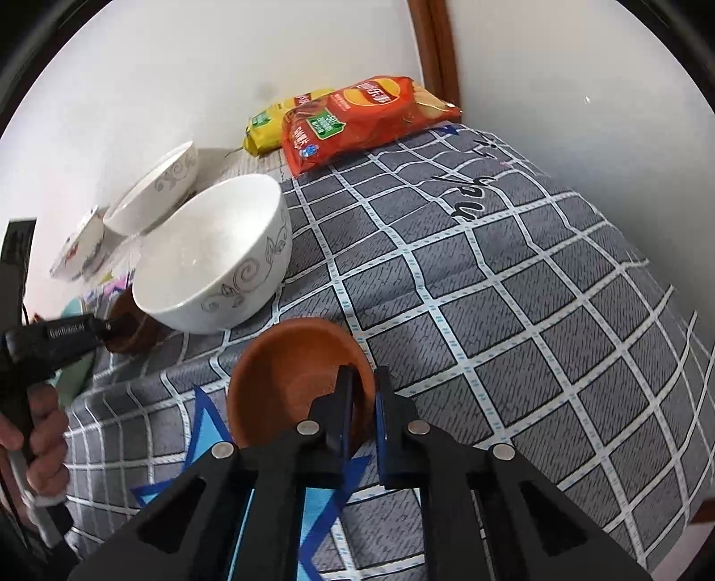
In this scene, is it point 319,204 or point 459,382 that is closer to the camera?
point 459,382

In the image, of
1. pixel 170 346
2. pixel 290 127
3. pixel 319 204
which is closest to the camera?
pixel 170 346

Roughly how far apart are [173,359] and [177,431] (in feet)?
0.183

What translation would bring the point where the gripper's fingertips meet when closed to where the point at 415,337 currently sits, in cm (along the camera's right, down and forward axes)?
(2.6, -2.0, 1.1)

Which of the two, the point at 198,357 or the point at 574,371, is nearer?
the point at 574,371

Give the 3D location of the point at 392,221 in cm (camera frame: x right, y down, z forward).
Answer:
(2.1, -5.9, 19.0)

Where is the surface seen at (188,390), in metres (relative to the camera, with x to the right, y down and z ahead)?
(-0.112, 0.055, 0.145)

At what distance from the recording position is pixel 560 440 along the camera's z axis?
9.2 centimetres

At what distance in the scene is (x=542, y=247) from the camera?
153 millimetres

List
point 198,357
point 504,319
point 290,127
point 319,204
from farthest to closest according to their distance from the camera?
point 290,127 > point 319,204 > point 198,357 > point 504,319

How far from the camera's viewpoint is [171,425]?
13.8 centimetres

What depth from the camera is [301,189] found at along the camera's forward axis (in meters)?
0.255

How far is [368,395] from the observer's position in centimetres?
10.5

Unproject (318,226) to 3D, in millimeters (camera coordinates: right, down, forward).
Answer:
(-35, -60, 206)

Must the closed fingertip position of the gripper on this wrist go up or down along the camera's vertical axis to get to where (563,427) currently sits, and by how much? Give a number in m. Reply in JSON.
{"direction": "down", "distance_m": 0.022}

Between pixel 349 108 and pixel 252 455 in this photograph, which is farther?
pixel 349 108

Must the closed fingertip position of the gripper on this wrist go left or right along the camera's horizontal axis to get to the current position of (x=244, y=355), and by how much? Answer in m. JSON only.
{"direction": "left", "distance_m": 0.059}

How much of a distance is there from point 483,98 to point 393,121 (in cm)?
26.2

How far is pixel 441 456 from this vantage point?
65mm

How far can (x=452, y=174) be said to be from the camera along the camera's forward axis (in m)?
0.212

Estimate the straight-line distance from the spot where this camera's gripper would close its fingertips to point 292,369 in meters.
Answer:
0.037

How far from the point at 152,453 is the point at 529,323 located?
254mm

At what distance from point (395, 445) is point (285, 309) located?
10.7cm

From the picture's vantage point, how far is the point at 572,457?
8.6 centimetres

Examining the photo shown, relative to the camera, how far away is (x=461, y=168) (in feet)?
0.692

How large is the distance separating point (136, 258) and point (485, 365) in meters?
0.408

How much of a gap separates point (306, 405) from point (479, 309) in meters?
0.104
